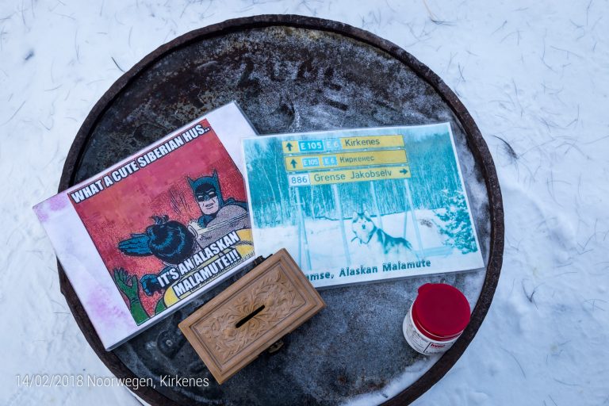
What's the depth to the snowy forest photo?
87.1 cm

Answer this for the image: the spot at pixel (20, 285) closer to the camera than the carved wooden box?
no

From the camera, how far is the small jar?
75.8 cm

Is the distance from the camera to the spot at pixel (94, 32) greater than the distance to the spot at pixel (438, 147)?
yes

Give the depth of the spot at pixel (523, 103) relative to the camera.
109.8 cm

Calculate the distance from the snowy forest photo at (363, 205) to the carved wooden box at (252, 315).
21.4 cm

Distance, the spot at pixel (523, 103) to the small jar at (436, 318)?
50.6 cm

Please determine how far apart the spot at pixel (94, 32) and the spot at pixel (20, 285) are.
45.6 cm

